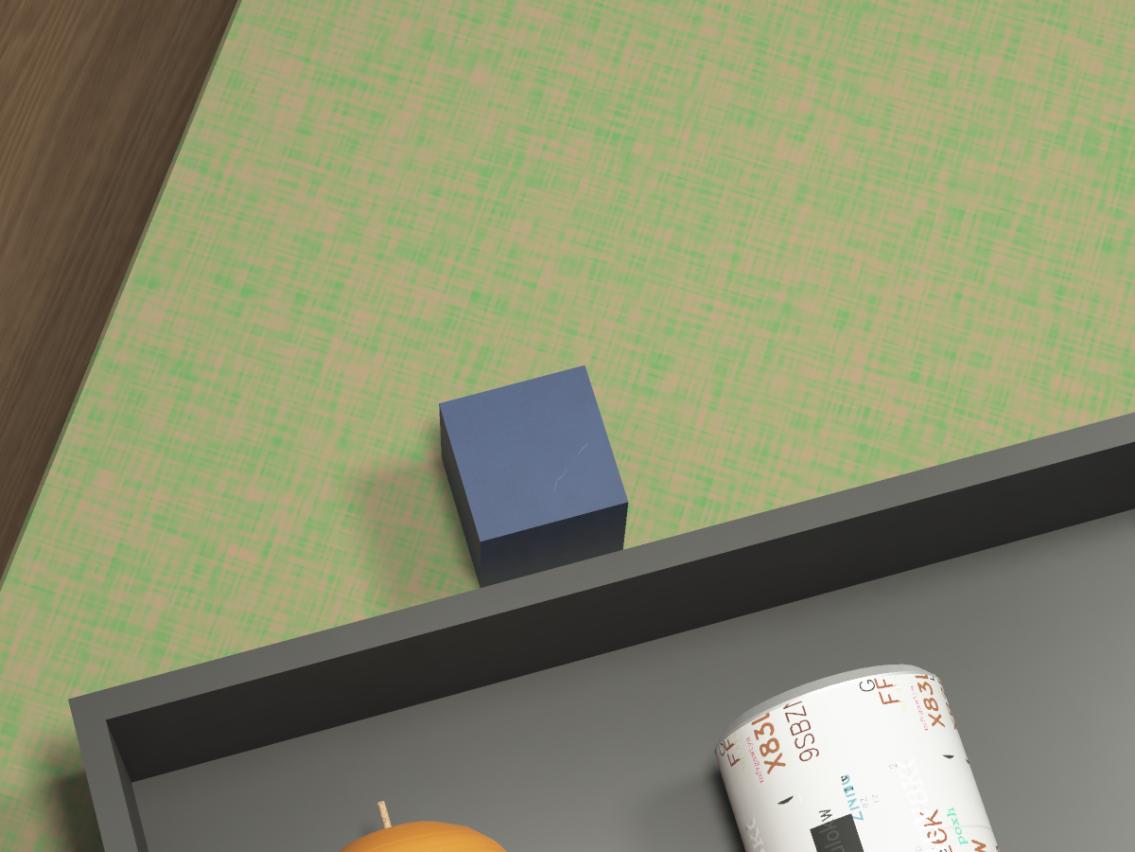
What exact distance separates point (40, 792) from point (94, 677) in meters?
0.042

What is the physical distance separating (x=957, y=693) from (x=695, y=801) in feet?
0.307

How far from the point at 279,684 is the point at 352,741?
63 mm

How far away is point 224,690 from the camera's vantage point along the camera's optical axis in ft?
3.133

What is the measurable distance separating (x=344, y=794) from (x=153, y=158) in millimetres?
816

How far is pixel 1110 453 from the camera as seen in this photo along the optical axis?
99.2cm

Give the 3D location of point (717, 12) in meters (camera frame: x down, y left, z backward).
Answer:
(-0.147, -0.053, -1.125)

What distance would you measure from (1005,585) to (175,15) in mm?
890

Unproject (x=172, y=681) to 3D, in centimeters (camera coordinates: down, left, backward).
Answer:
(7.7, 11.9, -95.3)

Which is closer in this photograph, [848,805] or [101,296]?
[848,805]

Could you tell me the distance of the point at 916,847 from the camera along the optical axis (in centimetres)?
93.7

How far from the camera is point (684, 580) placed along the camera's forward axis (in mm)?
986

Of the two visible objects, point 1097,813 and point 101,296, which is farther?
point 101,296

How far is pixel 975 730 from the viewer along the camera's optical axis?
102.7cm

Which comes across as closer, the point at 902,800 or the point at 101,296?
the point at 902,800

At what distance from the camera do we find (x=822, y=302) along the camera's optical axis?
3.559 ft

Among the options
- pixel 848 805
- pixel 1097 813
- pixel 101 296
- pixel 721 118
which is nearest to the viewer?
pixel 848 805

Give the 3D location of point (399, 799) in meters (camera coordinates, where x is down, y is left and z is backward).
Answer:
(0.120, 0.054, -1.015)

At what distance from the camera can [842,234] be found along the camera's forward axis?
1.095 m

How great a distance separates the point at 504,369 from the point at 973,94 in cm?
19.6

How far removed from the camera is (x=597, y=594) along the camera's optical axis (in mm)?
974

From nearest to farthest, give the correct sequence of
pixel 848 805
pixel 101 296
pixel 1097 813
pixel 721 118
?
1. pixel 848 805
2. pixel 1097 813
3. pixel 721 118
4. pixel 101 296

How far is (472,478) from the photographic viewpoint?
100.6 centimetres
